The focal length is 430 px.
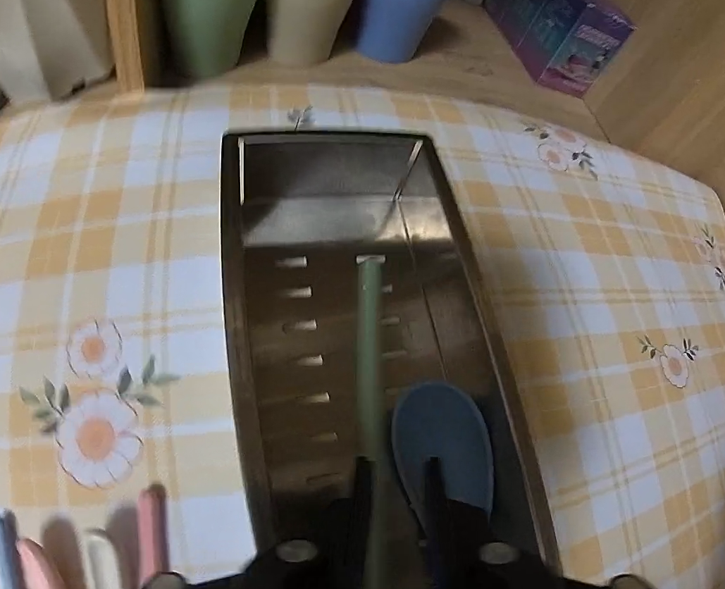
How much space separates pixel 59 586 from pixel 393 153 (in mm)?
238

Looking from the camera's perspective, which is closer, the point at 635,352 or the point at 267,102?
the point at 635,352

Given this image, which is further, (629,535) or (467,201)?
(467,201)

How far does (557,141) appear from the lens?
0.973 feet

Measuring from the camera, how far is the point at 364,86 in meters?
0.312

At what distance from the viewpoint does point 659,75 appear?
0.954 ft

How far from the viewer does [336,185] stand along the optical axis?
0.211 m

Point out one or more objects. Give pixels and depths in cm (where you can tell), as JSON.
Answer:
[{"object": "long metal tray", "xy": [328, 221], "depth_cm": 21.0}, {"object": "green utensil", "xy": [370, 348], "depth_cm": 18.2}, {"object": "white planter", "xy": [18, 17]}, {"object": "blue spoon", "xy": [448, 432], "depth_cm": 14.7}]

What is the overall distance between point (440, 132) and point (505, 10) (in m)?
0.302

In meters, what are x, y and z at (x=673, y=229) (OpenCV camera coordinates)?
(0.256, -0.065, 0.293)

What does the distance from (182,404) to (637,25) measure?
478 mm

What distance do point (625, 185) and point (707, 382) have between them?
0.167 metres

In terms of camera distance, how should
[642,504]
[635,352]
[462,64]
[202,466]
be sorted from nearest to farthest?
[202,466] → [642,504] → [635,352] → [462,64]

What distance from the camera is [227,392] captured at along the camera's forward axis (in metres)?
0.162

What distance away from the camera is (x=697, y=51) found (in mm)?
242

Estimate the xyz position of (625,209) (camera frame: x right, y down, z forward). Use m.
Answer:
(0.196, -0.071, 0.283)

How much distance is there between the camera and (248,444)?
11.5 cm

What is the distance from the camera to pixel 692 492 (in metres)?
0.182
